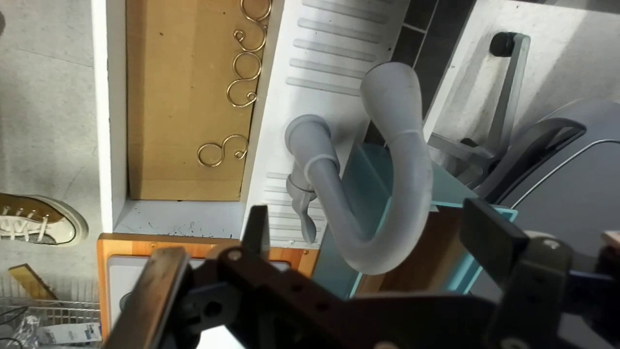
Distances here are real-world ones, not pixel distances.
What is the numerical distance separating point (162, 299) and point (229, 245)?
1.223 feet

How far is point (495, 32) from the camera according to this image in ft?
3.053

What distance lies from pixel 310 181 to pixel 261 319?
0.744 feet

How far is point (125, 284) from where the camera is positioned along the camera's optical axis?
0.439 metres

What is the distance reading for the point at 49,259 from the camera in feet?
3.648

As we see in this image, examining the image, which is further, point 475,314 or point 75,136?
point 75,136

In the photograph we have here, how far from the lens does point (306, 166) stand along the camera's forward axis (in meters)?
0.326

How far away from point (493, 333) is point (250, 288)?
0.195 ft

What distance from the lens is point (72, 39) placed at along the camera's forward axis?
2.768 feet

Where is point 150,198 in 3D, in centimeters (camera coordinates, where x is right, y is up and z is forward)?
(-22.1, -3.3, 49.3)

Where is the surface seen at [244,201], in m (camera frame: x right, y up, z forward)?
(-0.084, -0.035, 0.461)

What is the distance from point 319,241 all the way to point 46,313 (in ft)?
3.514

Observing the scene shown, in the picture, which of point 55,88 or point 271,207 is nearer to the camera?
point 271,207

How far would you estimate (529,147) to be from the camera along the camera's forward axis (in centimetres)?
68.0

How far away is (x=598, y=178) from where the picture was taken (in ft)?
1.837

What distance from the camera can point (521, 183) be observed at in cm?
62.0

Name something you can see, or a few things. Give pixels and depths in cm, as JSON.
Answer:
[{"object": "white-walled basin", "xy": [108, 96], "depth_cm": 35.4}]

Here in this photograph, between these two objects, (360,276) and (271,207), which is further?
(271,207)
